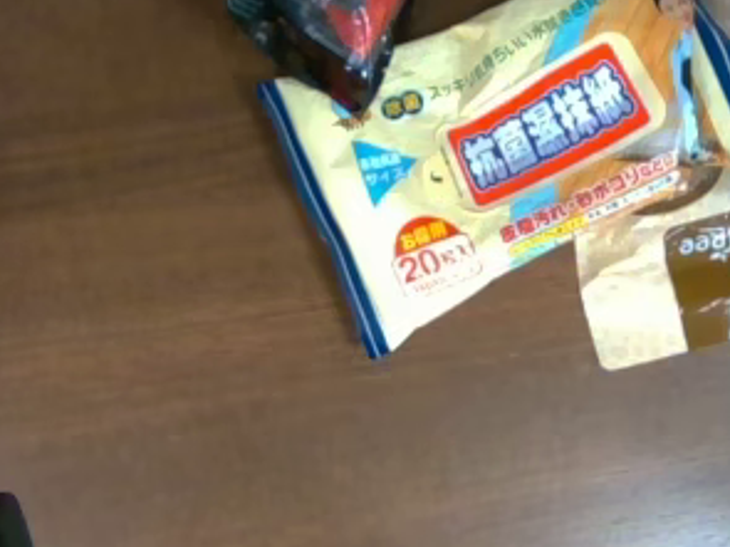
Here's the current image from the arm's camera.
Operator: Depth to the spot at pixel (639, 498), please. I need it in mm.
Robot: Estimated at 399 millimeters.
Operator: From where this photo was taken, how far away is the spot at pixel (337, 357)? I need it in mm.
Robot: I'd say 383 millimeters.
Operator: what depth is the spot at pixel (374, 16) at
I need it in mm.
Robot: Maybe 367 millimeters.
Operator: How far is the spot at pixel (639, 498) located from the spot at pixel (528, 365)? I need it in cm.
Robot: Straight line: 9.0 centimeters.
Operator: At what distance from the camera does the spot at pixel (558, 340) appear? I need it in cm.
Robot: 39.7 centimeters or so.
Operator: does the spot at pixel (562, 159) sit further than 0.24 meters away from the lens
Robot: Yes.
